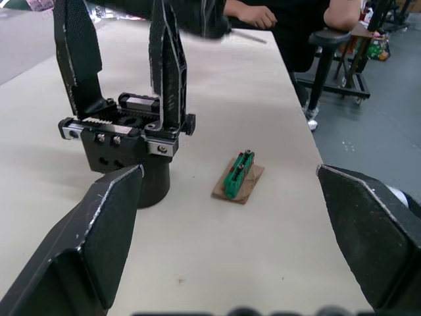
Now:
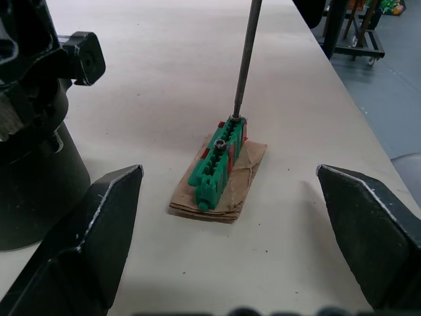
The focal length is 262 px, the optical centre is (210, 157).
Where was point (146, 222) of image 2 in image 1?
[201, 202]
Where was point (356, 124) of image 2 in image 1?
[314, 159]
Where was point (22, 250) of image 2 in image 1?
[143, 210]
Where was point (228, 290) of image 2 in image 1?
[242, 231]
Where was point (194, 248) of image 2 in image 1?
[226, 214]
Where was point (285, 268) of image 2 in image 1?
[269, 224]
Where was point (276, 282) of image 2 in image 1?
[264, 229]
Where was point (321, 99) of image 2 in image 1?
[295, 142]
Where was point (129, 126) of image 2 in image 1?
[183, 152]
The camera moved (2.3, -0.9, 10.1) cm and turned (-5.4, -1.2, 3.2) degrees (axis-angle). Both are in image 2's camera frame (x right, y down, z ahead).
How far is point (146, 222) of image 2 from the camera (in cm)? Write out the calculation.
Same point in image 1: (201, 202)
Lens distortion: small
Without the rotation = (201, 202) rotated by (5.4, 1.2, -3.2) degrees = (208, 177)
Shift in x = 208 − 146 = 62 px
Pixels from centre = 208 − 210 = -2 px
Depth = (focal length × move right − pixels from centre × move ahead) ÷ shift = (262 × 2.3 − (-2) × 10.1) ÷ 62 = (602.6 − (-20.2)) ÷ 62 = 622.8 ÷ 62 = 10.0 cm
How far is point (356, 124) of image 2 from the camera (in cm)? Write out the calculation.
Same point in image 1: (314, 159)
Lens distortion: small
Without the rotation = (314, 159) rotated by (5.4, 1.2, -3.2) degrees = (320, 128)
Shift in x = 320 − 356 = -36 px
Pixels from centre = 320 − 210 = 110 px
Depth = (focal length × move right − pixels from centre × move ahead) ÷ shift = (262 × 2.3 − 110 × 10.1) ÷ (-36) = (602.6 − 1111) ÷ (-36) = -508.4 ÷ (-36) = 14.1 cm
